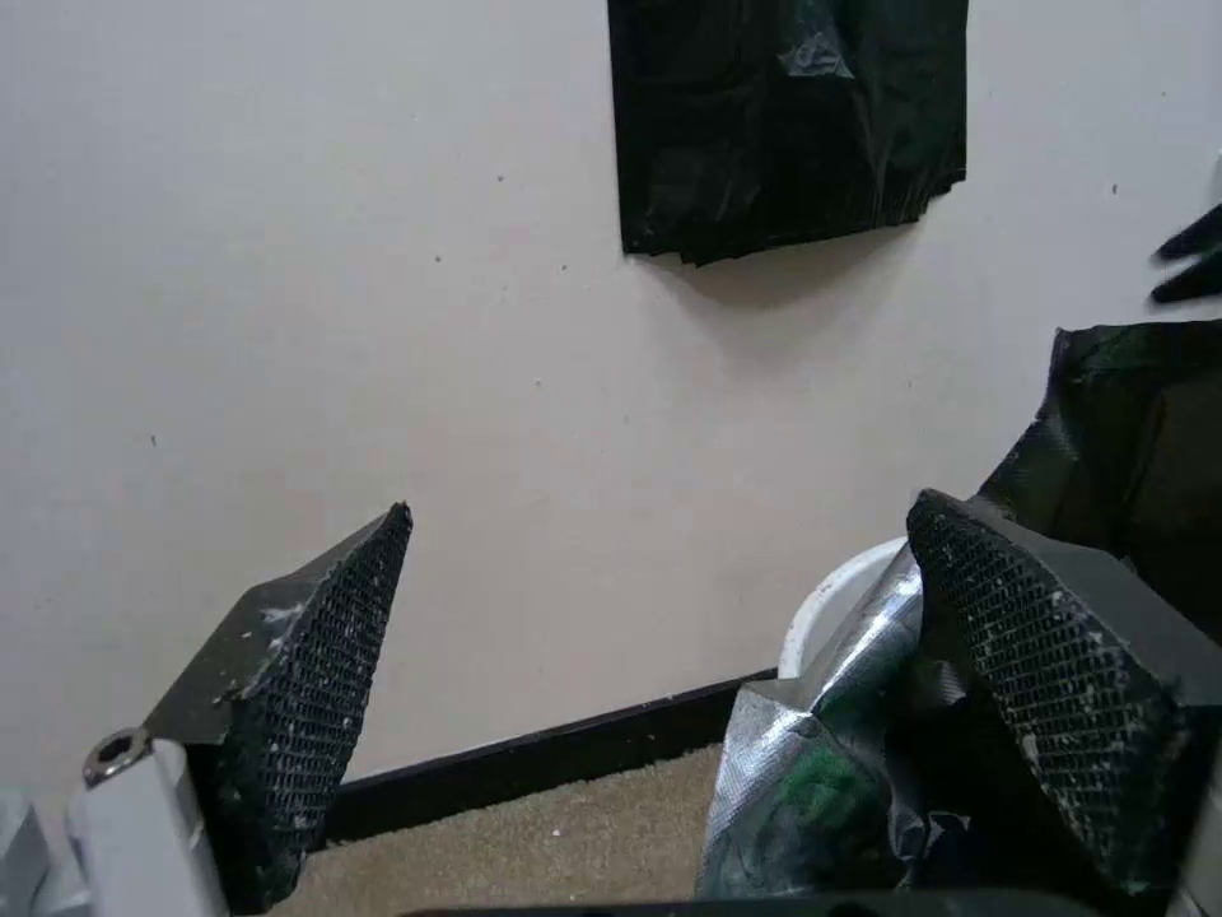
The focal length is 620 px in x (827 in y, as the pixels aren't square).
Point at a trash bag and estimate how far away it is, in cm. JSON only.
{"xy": [783, 122], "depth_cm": 49.4}
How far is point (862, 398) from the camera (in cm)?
60.5
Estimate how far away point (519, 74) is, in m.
0.50
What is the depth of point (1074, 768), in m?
0.08
